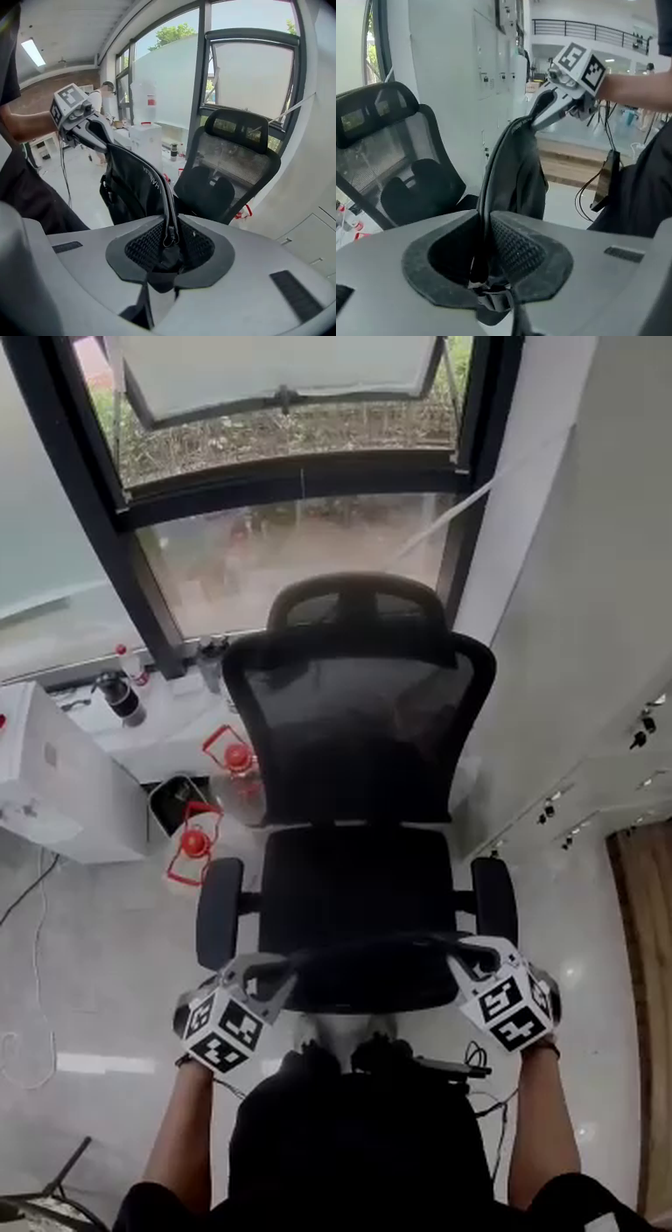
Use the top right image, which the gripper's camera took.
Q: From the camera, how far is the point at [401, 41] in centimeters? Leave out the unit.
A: 42.3
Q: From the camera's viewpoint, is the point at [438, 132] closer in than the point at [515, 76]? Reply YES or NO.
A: YES
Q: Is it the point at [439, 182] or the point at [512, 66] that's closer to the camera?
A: point at [439, 182]
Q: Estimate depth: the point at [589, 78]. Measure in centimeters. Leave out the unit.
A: 18.8
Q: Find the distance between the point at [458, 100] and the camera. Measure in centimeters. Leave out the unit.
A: 60.2
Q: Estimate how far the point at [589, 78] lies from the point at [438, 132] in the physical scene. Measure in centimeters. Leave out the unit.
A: 61.9
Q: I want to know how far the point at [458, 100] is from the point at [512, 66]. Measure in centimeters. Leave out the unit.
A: 77.2
